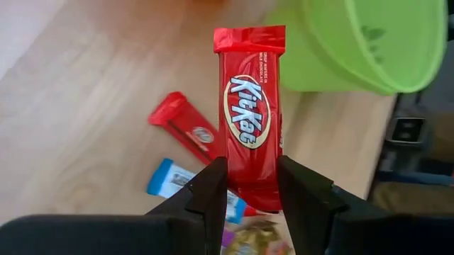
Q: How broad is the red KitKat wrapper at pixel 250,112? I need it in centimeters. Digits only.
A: 2.8
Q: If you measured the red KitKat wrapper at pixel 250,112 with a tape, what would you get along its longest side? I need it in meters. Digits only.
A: 0.080
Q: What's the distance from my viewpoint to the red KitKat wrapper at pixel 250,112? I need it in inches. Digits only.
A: 4.1
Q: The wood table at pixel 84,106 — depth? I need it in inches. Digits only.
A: 6.9
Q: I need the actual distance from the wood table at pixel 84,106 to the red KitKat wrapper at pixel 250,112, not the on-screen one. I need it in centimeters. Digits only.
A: 14.1
